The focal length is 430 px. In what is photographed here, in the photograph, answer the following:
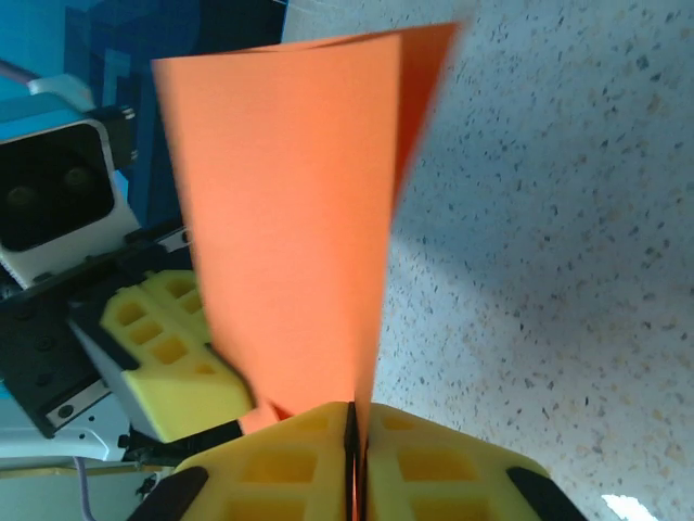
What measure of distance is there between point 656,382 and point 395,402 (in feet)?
0.478

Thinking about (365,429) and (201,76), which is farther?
(201,76)

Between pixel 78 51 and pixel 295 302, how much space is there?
0.723 m

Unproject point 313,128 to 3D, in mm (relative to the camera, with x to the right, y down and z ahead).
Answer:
(-7, -27, 85)

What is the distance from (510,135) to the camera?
18.1cm

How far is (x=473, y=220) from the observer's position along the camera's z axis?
0.198m

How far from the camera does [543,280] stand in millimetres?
158

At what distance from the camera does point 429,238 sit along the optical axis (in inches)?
9.02

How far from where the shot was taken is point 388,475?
0.197 ft

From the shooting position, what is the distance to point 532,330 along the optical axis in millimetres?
160

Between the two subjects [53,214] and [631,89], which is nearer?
[631,89]

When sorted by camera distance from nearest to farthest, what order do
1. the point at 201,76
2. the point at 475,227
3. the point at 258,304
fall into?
the point at 201,76 → the point at 258,304 → the point at 475,227

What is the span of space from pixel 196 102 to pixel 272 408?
0.306 ft

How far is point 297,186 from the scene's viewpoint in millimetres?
94

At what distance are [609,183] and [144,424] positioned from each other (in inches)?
7.11

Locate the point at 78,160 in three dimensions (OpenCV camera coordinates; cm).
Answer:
(-9.7, -3.7, 15.0)

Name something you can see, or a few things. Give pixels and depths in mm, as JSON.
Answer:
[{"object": "paper", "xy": [287, 217], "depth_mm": 100}]

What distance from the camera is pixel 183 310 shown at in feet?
0.514
